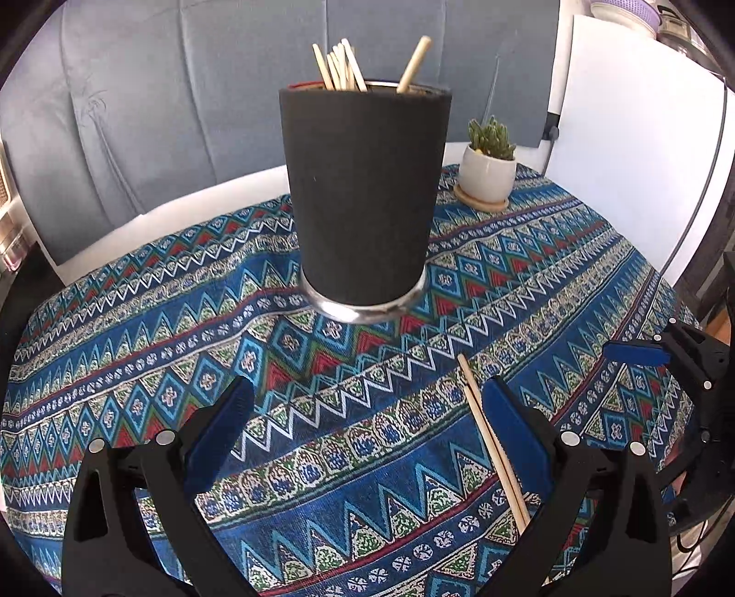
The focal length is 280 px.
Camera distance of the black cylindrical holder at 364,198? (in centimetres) 15.2 centimetres
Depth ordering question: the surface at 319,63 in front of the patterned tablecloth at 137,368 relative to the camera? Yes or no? yes
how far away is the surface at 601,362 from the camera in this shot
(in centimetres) 18.9 centimetres
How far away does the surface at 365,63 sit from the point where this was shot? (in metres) 0.331 metres
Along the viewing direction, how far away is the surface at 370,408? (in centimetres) 17.4 centimetres
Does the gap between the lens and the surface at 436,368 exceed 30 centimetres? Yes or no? no
